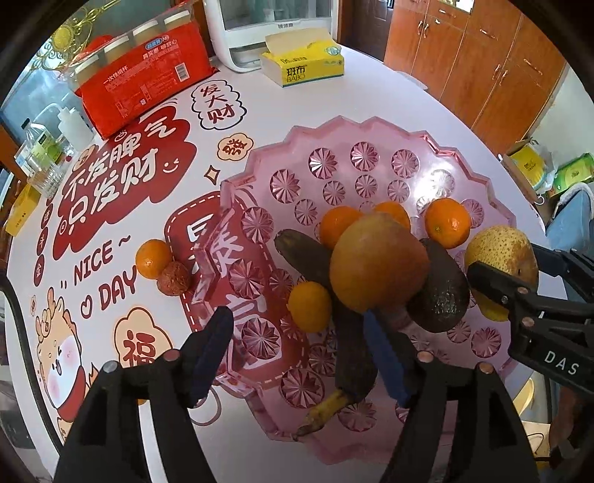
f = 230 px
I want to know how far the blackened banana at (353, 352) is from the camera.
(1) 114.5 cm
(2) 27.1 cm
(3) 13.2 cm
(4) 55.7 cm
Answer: (3)
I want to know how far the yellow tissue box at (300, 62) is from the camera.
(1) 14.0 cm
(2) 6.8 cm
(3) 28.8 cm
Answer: (3)
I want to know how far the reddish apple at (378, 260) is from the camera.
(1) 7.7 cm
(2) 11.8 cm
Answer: (2)
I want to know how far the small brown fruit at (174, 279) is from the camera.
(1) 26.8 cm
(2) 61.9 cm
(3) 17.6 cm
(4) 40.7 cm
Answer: (3)
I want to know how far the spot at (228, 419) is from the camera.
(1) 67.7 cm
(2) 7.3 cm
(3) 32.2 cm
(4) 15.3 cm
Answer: (4)
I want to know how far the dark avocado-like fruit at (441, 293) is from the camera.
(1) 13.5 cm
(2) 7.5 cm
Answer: (1)
